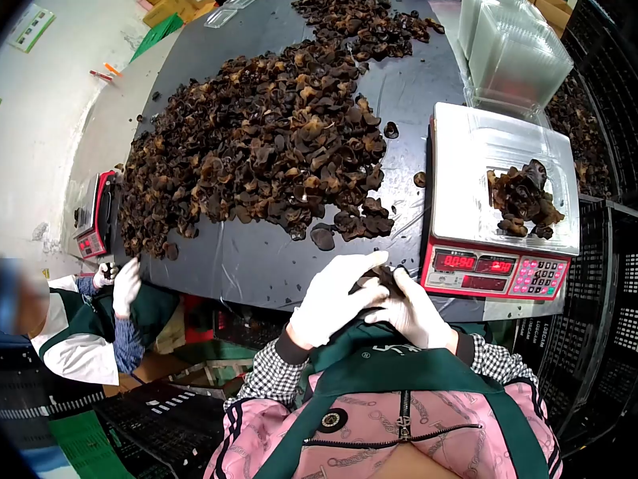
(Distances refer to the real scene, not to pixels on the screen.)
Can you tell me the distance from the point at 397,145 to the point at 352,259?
26.2 centimetres

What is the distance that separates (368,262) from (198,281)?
0.420 m

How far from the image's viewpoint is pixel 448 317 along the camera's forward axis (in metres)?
0.385

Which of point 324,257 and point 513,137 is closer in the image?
point 513,137

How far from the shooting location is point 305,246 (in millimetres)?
470

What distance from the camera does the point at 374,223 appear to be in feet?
1.355

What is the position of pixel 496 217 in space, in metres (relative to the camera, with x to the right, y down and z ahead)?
(0.257, -0.031, 0.285)

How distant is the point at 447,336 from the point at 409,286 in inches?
3.99

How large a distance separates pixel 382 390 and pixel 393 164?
383mm

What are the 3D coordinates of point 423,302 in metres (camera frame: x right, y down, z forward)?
(0.147, 0.088, 0.315)

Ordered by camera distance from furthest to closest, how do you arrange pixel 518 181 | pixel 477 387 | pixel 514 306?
pixel 514 306, pixel 518 181, pixel 477 387

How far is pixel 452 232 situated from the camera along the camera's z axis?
0.306 meters

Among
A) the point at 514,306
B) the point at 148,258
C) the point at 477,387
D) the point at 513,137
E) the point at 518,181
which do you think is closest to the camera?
the point at 477,387

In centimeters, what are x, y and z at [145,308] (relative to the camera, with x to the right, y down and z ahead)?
(-65.3, 26.2, 72.7)

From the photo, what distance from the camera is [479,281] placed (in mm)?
336

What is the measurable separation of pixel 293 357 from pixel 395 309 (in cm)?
17.6

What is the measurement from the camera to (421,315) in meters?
0.307

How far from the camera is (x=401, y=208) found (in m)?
0.428

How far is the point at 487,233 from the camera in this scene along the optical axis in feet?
0.944

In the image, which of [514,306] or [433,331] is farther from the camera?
[514,306]

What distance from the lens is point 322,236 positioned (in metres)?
0.438

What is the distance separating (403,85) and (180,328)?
46.45 inches

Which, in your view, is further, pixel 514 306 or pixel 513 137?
pixel 514 306
